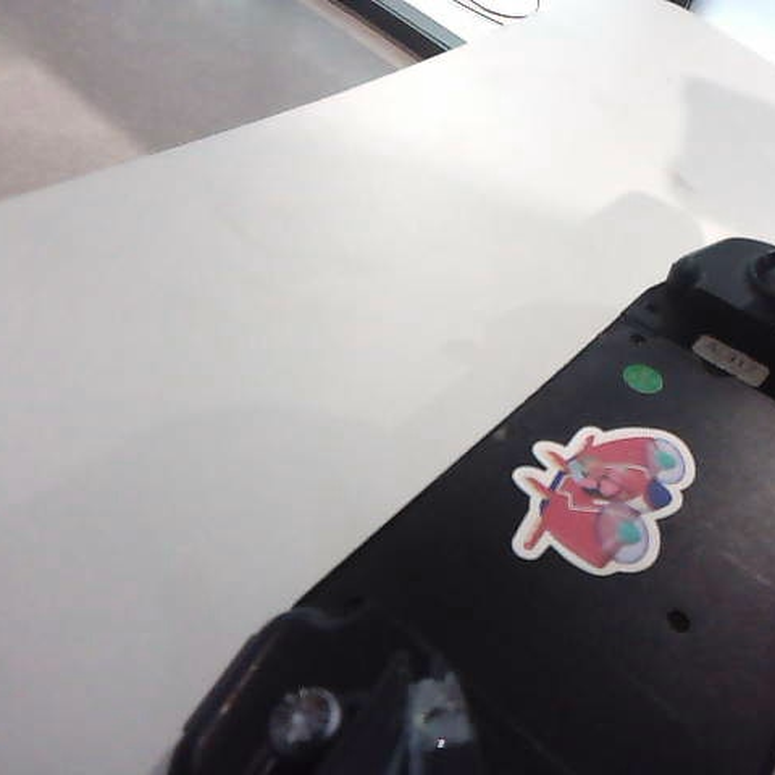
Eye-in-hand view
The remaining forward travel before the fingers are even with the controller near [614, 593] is 0.041 meters.
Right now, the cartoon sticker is 0.074 meters from the gripper tips.
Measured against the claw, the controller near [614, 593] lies right.
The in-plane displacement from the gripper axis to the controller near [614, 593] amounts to 0.033 meters to the right and 0.024 meters down.
